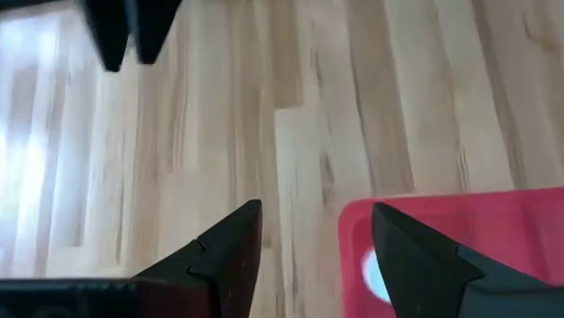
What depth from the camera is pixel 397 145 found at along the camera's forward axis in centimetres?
30.8

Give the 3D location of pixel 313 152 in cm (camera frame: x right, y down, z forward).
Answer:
(3.2, -0.7, 32.3)

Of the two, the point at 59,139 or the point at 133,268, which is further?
the point at 59,139

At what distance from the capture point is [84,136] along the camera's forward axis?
383mm

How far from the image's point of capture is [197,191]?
33.8cm

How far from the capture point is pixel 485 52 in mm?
312

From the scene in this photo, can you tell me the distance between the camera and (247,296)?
84 mm

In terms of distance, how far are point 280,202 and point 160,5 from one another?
0.645ft

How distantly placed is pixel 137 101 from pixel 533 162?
42.3 cm

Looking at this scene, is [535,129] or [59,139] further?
[59,139]

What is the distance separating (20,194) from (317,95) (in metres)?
0.37

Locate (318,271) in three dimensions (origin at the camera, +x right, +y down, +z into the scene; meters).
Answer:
(0.035, 0.107, 0.294)

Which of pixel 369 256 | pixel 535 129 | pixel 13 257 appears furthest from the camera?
pixel 13 257

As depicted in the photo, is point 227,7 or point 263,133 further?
point 227,7

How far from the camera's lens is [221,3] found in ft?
1.28

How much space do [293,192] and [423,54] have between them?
0.649ft

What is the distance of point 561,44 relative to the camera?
299mm

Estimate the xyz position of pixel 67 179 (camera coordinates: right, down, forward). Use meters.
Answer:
(-0.251, 0.024, 0.374)

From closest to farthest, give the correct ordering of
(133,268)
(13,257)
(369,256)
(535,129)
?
(369,256) → (535,129) → (133,268) → (13,257)

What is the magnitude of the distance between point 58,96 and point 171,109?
0.16 metres

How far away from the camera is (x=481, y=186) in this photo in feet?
0.93

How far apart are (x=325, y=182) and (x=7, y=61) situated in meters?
0.46

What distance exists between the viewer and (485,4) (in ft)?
1.06
